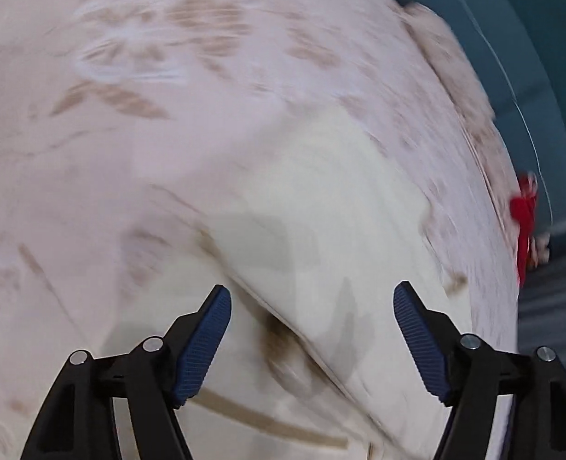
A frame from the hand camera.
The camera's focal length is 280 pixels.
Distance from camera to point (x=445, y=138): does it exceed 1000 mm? No.
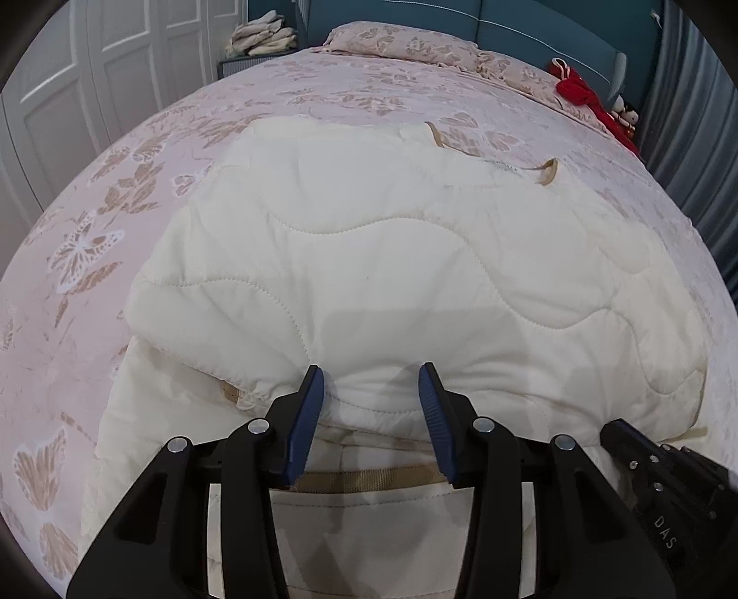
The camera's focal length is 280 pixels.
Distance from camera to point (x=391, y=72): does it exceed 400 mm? Yes.
